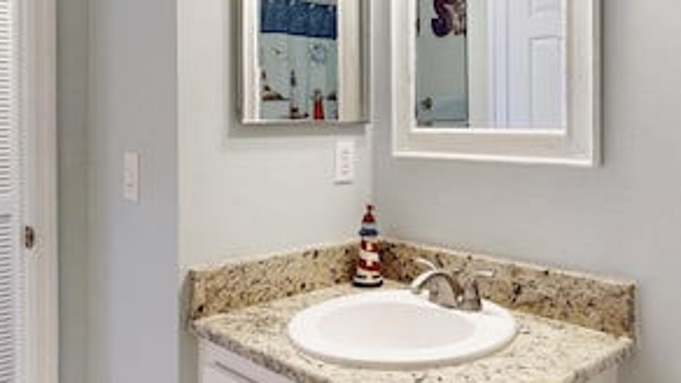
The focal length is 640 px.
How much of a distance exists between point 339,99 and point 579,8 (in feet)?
2.34

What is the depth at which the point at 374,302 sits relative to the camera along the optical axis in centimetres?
158

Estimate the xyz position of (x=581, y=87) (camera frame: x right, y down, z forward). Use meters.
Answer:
(0.53, -0.23, 1.32)

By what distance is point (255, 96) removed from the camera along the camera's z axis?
162 centimetres

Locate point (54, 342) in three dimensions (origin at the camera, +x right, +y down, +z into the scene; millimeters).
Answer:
(-782, 407, 1954)

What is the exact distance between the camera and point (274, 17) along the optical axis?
1.62 metres

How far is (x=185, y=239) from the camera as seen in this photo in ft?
5.14

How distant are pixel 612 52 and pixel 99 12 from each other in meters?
1.40

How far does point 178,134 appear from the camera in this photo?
154cm

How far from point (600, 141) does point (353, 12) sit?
787 mm

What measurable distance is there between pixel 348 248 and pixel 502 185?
1.64ft

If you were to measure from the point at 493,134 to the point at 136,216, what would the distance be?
0.93 meters

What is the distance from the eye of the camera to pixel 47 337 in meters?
1.94

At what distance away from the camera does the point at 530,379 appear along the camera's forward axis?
45.0 inches

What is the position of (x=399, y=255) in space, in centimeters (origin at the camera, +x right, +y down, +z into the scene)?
(17, 17, 179)

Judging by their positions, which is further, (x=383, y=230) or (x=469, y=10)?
(x=383, y=230)

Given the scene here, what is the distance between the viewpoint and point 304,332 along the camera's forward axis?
1371 millimetres

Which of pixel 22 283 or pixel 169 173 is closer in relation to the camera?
pixel 169 173

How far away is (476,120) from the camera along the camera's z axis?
1568 mm

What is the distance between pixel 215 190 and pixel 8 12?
1.74m

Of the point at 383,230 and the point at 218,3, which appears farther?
the point at 383,230
